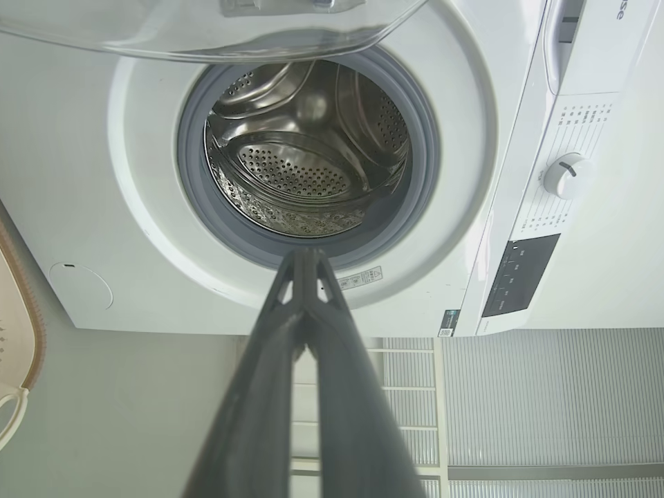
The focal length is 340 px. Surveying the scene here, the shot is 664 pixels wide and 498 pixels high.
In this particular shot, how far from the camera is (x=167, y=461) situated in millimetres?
1040

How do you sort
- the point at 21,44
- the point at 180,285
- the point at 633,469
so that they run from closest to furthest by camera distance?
the point at 21,44
the point at 180,285
the point at 633,469

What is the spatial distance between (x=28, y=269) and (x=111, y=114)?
35.1 cm

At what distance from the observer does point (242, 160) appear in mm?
486

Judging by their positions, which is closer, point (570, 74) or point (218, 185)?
point (570, 74)

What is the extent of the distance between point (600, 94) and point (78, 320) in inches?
34.55

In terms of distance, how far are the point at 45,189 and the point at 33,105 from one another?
4.83 inches

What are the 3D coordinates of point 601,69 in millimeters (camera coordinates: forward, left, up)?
(372, -300, 199)

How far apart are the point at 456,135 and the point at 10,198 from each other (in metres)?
0.640

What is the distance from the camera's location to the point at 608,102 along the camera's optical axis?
15.60 inches

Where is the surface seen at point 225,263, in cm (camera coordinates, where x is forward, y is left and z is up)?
(53.8, 17.0, -2.2)

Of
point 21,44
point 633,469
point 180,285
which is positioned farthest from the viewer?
point 633,469

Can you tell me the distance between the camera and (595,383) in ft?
5.623

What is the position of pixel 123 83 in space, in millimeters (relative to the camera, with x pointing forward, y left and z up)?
(379, 249, 198)

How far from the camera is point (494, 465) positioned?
174.6cm

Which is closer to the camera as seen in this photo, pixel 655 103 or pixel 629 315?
pixel 655 103

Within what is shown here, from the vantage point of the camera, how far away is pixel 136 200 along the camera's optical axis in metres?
0.469

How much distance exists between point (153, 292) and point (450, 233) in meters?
0.482

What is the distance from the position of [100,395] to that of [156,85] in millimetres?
712

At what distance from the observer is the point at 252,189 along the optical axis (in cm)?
51.1

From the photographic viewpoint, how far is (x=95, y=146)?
16.29 inches

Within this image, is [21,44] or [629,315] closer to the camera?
[21,44]

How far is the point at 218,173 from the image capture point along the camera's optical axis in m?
0.479
